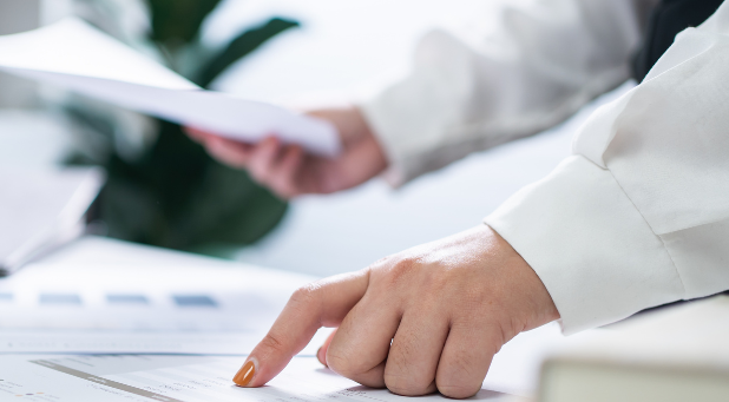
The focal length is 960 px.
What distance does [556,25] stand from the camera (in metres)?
1.03

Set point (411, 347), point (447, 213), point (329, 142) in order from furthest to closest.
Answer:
1. point (447, 213)
2. point (329, 142)
3. point (411, 347)

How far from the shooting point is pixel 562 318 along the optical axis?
1.78 ft

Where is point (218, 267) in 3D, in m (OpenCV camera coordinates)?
(-0.16, 0.07, 1.05)

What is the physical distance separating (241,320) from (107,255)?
36 cm

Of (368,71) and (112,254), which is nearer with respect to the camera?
(112,254)

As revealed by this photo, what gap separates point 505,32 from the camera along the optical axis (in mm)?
1045

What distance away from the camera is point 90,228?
131cm

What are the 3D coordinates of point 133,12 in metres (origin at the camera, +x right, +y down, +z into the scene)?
(-0.65, -0.53, 2.67)

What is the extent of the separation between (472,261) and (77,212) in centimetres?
67

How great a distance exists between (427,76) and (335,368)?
54 centimetres

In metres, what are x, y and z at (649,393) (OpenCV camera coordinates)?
(0.07, 0.05, 0.27)

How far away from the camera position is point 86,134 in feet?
7.26

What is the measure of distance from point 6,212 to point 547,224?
26.2 inches

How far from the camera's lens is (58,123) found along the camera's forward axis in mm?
2430

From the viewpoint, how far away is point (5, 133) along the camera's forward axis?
2300 millimetres

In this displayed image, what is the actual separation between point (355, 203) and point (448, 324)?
1.86 metres

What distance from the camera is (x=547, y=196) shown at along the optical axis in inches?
21.6

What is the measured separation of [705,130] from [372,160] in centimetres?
53

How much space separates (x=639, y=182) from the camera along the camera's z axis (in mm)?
550

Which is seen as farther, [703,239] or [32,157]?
[32,157]

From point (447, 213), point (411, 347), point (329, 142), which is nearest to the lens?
point (411, 347)

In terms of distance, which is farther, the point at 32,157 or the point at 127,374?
the point at 32,157
